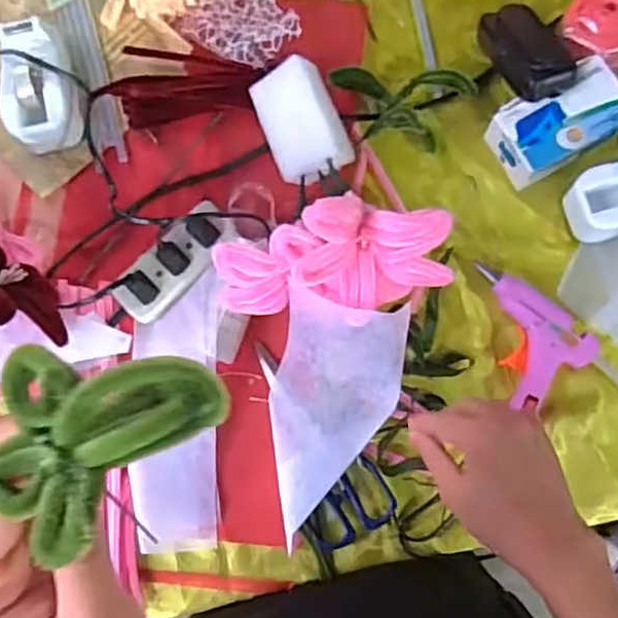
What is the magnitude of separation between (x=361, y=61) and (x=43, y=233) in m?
0.313

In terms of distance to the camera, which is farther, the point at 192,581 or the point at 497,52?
the point at 497,52

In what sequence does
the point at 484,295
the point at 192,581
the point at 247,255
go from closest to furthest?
the point at 247,255 → the point at 192,581 → the point at 484,295

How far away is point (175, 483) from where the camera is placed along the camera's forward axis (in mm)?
544

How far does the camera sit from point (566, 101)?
58.7cm

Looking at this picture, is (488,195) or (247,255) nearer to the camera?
(247,255)

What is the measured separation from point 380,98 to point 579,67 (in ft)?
0.544

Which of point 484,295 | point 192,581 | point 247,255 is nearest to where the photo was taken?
point 247,255

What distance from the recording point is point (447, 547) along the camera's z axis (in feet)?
1.819

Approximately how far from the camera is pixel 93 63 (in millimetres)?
615

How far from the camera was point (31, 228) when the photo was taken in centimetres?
59.4

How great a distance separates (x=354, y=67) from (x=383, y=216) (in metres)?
0.201

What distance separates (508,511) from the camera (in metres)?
0.397

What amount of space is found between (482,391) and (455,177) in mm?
190

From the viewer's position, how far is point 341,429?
547mm

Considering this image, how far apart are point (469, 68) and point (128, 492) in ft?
1.543

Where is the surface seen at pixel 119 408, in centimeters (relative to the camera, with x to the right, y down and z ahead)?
(-5.2, 2.8, 18.8)

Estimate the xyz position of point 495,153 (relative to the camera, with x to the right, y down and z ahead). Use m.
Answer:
(0.164, -0.135, 0.621)

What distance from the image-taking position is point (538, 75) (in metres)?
0.573

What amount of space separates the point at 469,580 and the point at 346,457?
0.479 ft

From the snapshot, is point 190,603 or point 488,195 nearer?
point 190,603

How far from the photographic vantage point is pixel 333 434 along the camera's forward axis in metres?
0.547

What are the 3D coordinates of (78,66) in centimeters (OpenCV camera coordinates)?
(-19.9, -20.6, 61.4)
